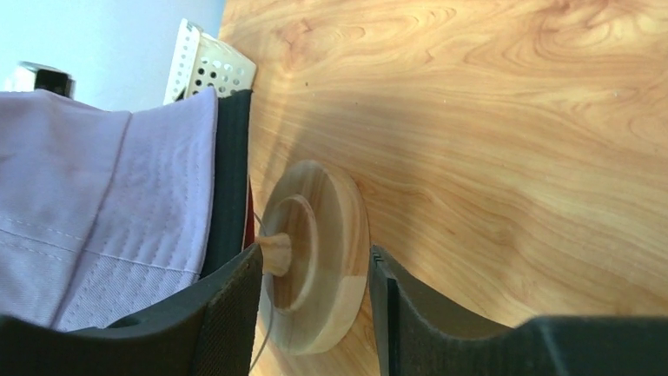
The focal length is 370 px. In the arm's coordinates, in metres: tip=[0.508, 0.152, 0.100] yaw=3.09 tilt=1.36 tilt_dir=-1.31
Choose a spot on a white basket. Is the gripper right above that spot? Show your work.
White basket: pixel (211, 65)
Where the gripper would land: (453, 273)
Offset right in the image ~ -0.292 m
Offset up in the image ~ 0.297 m
Image right, in the arm's axes = (cos(yaw), sin(yaw)) = (cos(3.09), sin(3.09)) = (-0.999, 0.052)
Image up, in the arm's axes = (-sin(yaw), cos(yaw)) = (-0.052, -0.999)
Move = offset right * image right + offset up * image up = -0.292 * (-0.999, 0.052) + 0.297 * (-0.052, -0.999) = (0.276, -0.312) m
Target = tip + move = (0.508, 0.152) + (0.276, -0.312) = (0.784, -0.160) m
Distance to move = sqrt(0.276**2 + (-0.312)**2) = 0.417 m
Lined up (within 0.02 m)? 0.417 >= 0.02, so no
